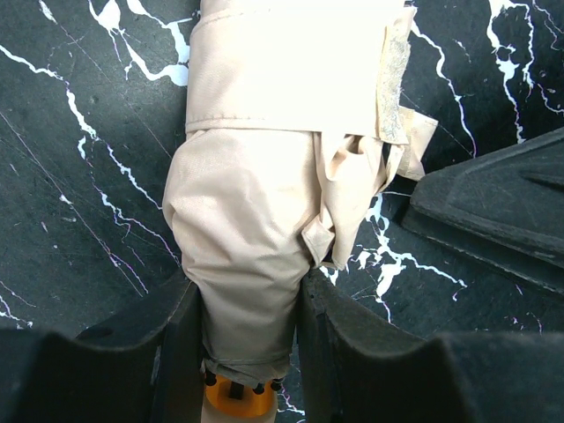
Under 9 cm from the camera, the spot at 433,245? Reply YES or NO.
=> NO
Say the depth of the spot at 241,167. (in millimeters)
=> The camera is 101 mm from the spot at 241,167.
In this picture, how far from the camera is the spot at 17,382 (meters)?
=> I'd estimate 0.032 m.
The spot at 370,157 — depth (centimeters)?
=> Depth: 11.0 cm.
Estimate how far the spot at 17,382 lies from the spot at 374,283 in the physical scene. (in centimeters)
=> It's about 16.6 cm.
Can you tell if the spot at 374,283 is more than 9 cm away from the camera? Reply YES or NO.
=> YES
